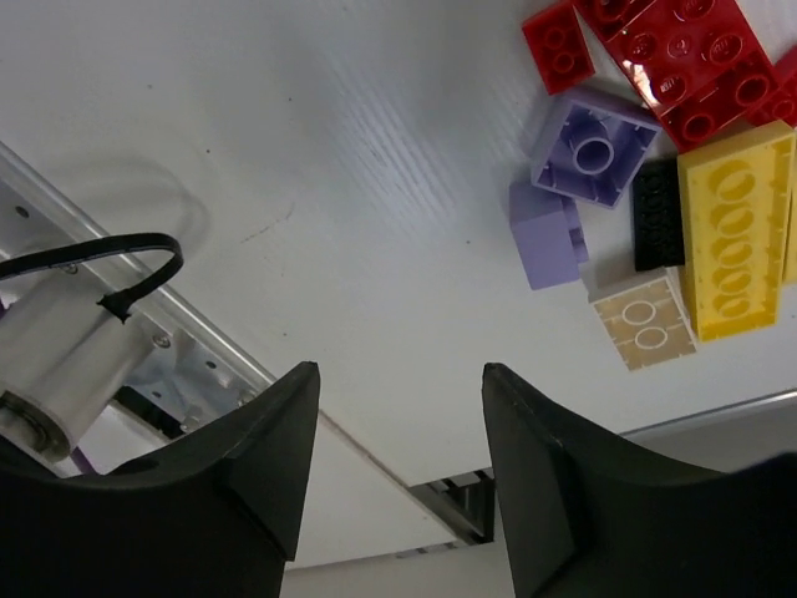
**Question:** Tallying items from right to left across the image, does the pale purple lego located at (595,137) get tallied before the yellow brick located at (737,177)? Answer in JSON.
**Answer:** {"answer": "no"}

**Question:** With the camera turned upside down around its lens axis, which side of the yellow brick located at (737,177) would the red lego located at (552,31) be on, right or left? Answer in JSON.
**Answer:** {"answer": "right"}

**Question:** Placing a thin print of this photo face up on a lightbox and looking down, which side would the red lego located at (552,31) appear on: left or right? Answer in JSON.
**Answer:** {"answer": "right"}

